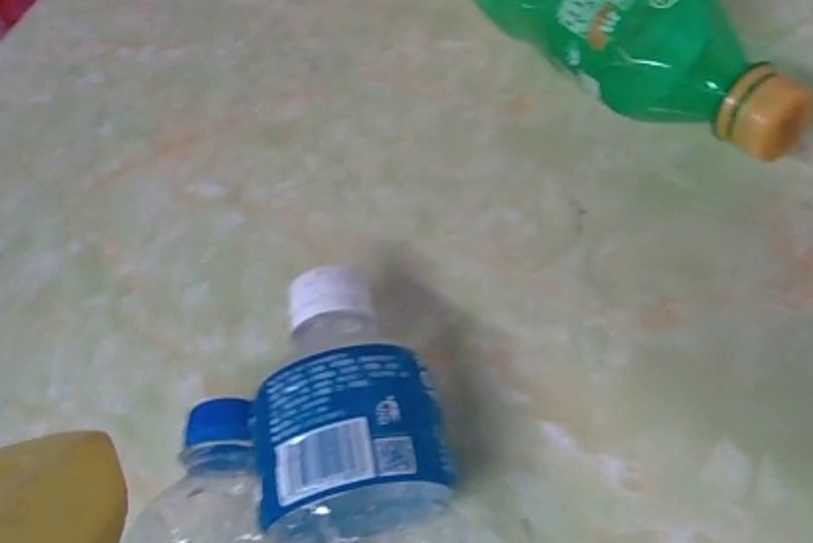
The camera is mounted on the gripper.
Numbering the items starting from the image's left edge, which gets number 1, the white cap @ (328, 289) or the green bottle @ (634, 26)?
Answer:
the white cap
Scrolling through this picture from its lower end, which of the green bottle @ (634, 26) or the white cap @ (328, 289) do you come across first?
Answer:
the white cap
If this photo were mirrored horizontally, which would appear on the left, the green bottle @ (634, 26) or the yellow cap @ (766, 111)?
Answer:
the yellow cap
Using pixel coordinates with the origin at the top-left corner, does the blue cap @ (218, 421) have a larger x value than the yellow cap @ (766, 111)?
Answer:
no
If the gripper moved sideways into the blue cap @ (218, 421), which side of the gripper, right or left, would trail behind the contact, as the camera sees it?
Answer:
right
